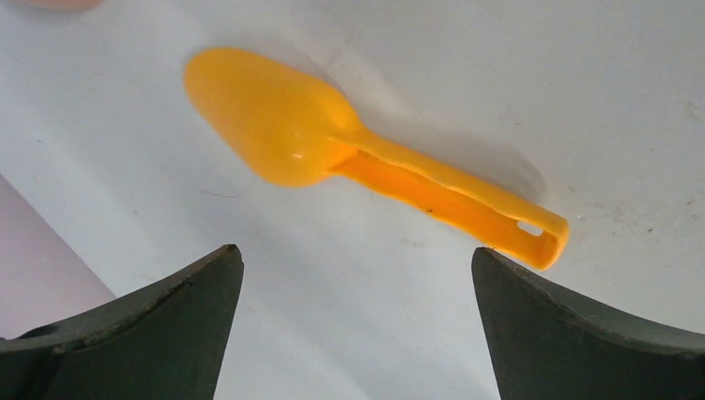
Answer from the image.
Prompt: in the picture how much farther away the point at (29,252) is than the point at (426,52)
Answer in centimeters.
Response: approx. 26.4 cm

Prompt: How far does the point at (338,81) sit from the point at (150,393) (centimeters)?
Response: approx. 16.6 cm

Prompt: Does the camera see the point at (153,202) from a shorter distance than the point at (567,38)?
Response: no

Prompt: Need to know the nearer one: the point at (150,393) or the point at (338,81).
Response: the point at (150,393)

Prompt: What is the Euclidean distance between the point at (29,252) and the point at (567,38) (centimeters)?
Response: approx. 54.5 cm

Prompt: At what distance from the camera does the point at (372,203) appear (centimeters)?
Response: approx. 23.4 cm

